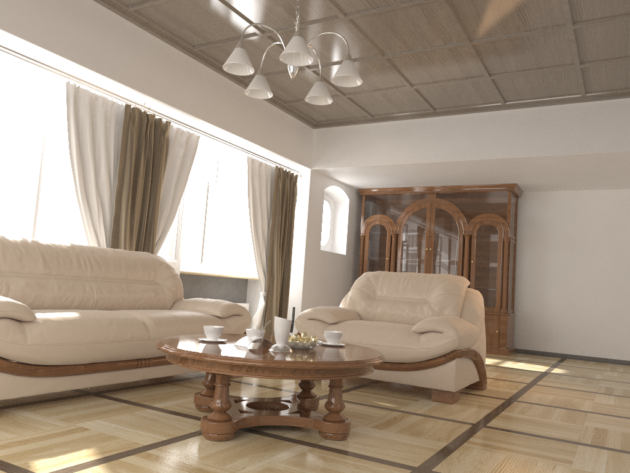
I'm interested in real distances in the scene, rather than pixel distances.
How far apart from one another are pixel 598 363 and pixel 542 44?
441 cm

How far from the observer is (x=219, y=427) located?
239 centimetres

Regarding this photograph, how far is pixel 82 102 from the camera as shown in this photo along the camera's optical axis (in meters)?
4.48

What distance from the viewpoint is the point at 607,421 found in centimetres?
341

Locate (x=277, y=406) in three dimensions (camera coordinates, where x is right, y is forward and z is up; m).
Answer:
(-0.20, 2.90, -0.90)

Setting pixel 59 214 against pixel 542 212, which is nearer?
pixel 59 214

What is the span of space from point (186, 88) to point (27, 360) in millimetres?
3328

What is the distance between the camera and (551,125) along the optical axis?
19.4 feet

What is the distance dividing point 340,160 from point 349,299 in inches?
115

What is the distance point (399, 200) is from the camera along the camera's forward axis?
8228 mm

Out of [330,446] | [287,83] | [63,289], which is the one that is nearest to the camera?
[330,446]

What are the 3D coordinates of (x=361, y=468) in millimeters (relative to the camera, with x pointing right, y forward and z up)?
(185, 2176, -924)

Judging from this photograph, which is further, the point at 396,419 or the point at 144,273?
the point at 144,273

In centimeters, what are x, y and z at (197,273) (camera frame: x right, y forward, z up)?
(-137, 640, -43)

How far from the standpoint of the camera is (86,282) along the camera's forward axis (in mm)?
3570

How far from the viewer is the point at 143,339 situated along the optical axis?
3237 mm

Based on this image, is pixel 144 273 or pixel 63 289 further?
pixel 144 273

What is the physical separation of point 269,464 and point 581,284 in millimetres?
6467

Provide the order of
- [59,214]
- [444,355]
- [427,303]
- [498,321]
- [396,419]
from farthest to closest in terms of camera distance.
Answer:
1. [498,321]
2. [59,214]
3. [427,303]
4. [444,355]
5. [396,419]

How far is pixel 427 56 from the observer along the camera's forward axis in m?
5.04

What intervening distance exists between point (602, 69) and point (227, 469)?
489 cm

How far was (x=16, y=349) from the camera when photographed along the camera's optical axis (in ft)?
8.41

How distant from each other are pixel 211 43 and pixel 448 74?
2321 mm
